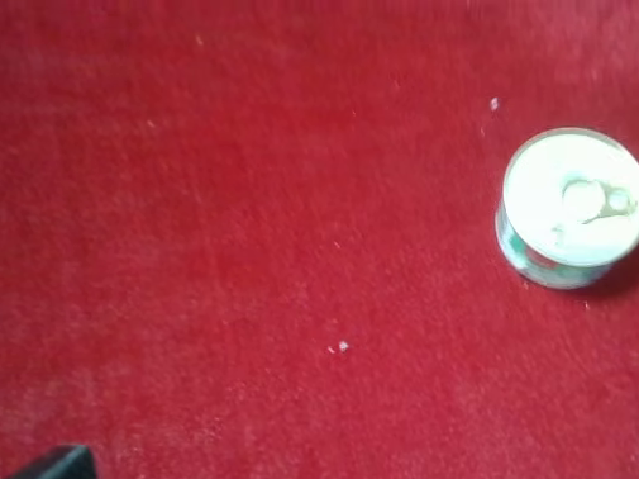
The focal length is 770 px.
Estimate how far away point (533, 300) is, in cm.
36.6
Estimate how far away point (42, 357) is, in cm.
34.4
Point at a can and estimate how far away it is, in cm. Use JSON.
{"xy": [575, 210], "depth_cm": 34.0}
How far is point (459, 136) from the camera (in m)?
0.39
